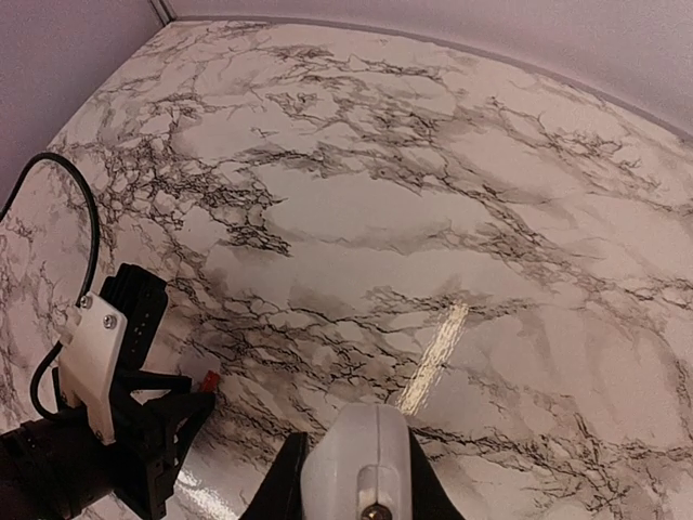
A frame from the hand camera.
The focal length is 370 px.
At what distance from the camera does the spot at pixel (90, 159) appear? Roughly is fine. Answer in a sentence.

Looking through the camera, the spot at pixel (90, 159) is about 0.44 m away.

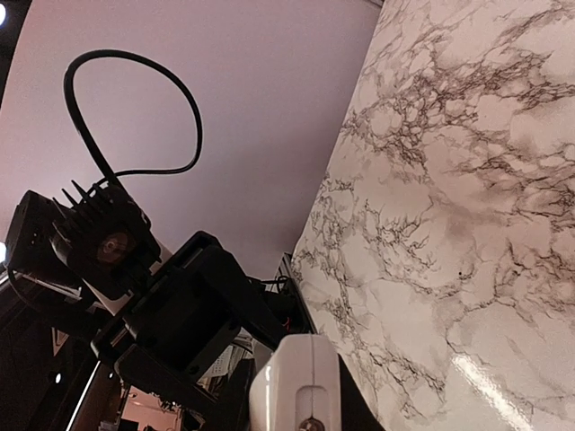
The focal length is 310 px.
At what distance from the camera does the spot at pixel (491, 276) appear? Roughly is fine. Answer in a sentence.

Looking through the camera, the spot at pixel (491, 276) is about 0.21 m away.

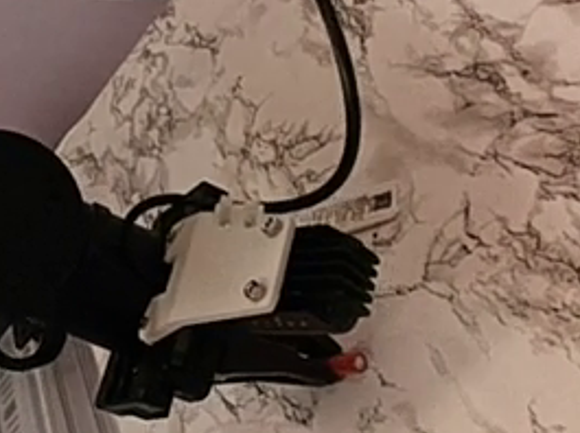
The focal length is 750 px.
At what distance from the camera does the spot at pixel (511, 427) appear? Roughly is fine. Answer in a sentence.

Looking through the camera, the spot at pixel (511, 427) is about 0.29 m away.

